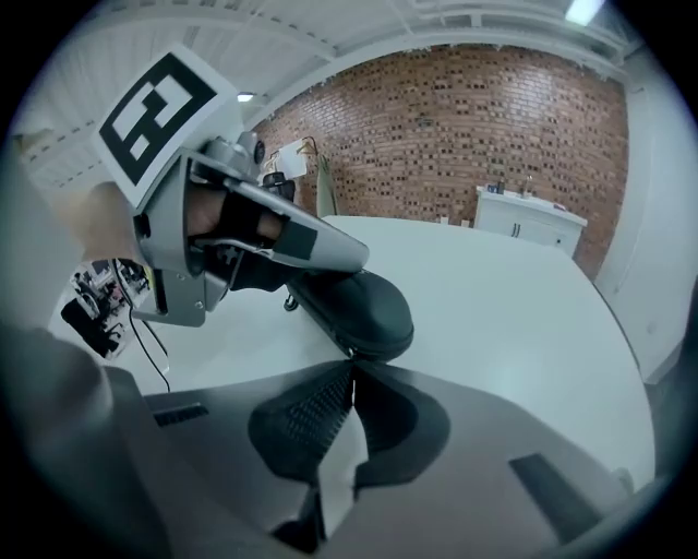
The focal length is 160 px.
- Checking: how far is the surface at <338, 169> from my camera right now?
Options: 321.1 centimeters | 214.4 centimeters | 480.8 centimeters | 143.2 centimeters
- 214.4 centimeters
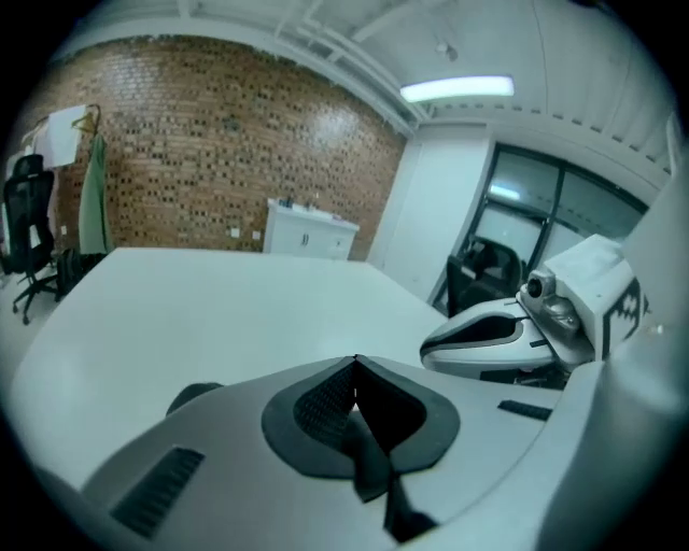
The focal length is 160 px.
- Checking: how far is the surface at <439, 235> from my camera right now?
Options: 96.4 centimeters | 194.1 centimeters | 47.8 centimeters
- 194.1 centimeters
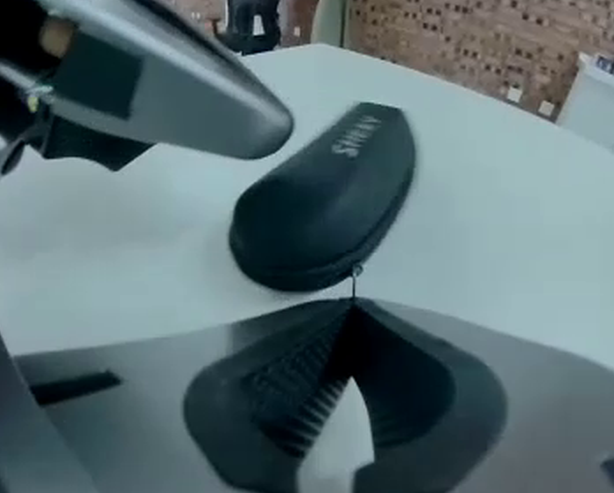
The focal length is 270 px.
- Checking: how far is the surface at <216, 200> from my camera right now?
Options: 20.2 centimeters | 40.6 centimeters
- 20.2 centimeters
